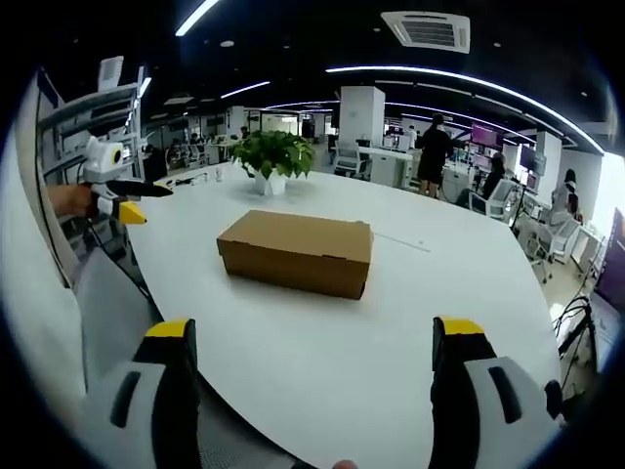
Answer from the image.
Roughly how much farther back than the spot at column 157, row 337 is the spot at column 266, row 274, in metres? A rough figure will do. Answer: 0.33 m
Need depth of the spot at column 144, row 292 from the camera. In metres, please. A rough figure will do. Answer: 0.33 m
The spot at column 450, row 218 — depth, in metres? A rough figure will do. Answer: 0.75 m
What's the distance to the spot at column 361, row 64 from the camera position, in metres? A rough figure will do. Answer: 3.17 m
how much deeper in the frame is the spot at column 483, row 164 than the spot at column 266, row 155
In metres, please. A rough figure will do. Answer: 1.45 m
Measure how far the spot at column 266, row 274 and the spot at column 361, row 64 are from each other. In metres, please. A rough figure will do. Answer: 4.65 m
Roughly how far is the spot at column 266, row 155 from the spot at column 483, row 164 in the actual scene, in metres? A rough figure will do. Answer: 3.25 m
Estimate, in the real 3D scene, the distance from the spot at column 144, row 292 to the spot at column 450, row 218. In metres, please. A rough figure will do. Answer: 1.08 m
